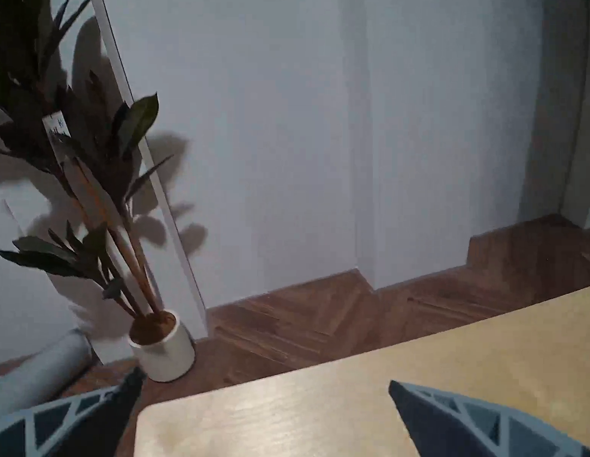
| the spot at pixel (x=509, y=123) or the spot at pixel (x=153, y=29) nearer camera | the spot at pixel (x=153, y=29) |
| depth at the spot at pixel (x=77, y=387) | 4.6 feet |
| the spot at pixel (x=124, y=357) range from camera | 5.1 feet |
| the spot at pixel (x=295, y=310) depth value | 5.5 feet |
| the spot at pixel (x=560, y=13) depth (from camera) | 5.1 feet |
| viewer distance to the spot at pixel (x=153, y=85) | 4.3 feet |
